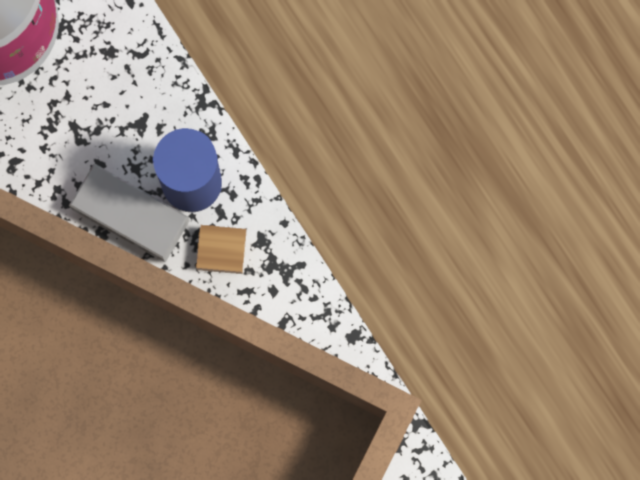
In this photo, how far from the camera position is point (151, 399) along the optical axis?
1371mm

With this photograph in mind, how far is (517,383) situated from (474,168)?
17.1cm

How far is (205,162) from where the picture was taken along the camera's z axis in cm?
130.6

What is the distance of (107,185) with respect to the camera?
1367 millimetres

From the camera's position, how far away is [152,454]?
4.488ft

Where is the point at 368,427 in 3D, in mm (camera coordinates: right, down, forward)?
(24, 93, 1370)

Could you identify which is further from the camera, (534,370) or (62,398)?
(534,370)

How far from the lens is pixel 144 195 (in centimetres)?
136.7

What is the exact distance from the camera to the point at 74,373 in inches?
54.03

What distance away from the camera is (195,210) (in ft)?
4.521

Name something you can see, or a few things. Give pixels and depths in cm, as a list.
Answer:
- cylinder (188,169): 130.6 cm

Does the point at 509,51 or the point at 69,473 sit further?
the point at 509,51

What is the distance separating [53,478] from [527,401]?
812 mm

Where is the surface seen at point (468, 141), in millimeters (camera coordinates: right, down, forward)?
(116, -77, 2146)

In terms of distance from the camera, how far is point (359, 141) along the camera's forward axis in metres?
2.146

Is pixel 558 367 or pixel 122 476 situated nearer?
pixel 122 476

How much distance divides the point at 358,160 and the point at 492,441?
0.241 m

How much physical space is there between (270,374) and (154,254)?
0.083 metres
